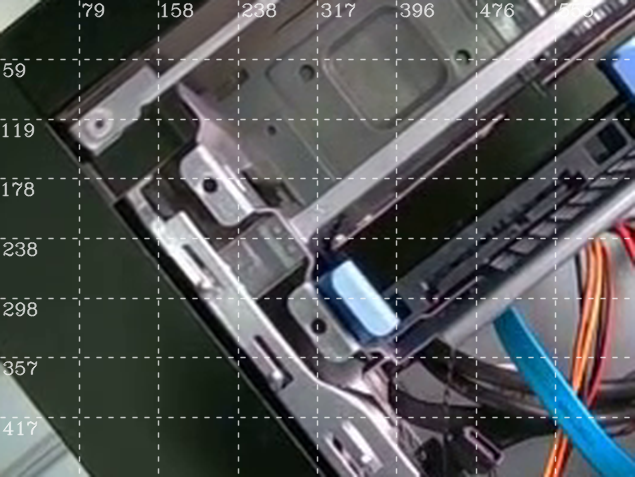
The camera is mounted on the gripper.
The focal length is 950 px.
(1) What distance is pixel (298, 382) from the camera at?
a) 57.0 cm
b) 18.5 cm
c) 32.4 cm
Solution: b)
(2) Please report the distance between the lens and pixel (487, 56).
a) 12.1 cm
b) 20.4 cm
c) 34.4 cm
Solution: c)
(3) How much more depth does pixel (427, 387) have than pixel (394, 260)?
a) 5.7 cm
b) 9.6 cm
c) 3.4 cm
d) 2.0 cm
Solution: b)
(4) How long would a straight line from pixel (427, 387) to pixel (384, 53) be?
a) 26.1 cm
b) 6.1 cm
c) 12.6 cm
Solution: c)
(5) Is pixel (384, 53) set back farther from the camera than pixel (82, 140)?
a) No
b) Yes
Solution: b)
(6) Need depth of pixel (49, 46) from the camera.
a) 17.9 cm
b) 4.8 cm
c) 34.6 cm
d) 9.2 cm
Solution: a)
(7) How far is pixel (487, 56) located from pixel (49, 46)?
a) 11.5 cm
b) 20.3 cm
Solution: b)
